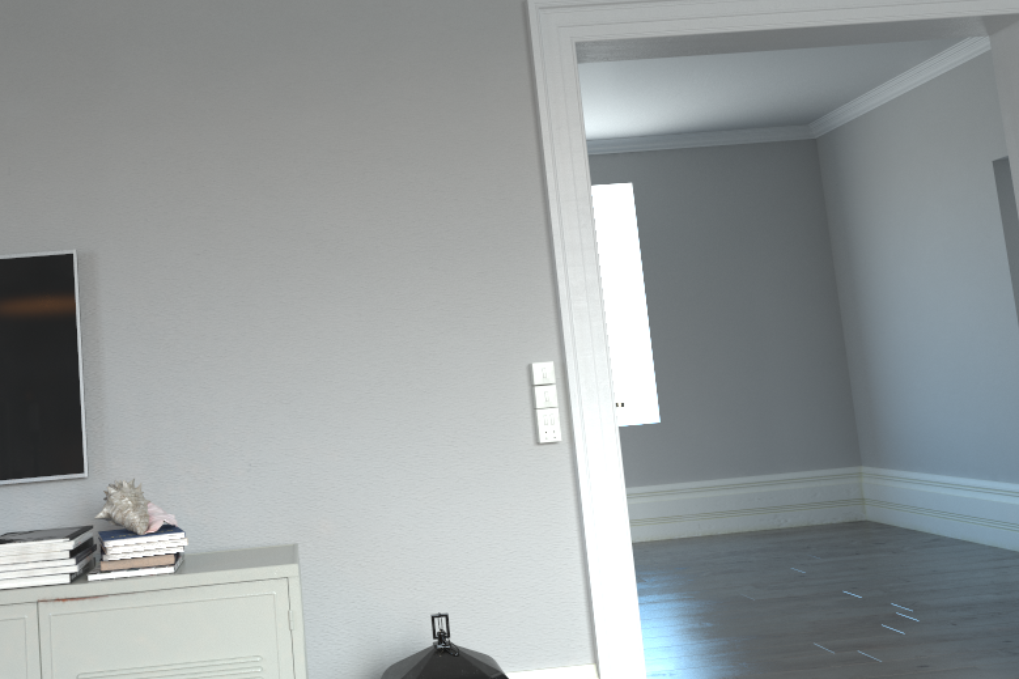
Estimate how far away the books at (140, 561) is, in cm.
276.1
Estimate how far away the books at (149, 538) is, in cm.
275.1
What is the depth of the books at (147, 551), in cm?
275.0
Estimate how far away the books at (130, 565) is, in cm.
274.2
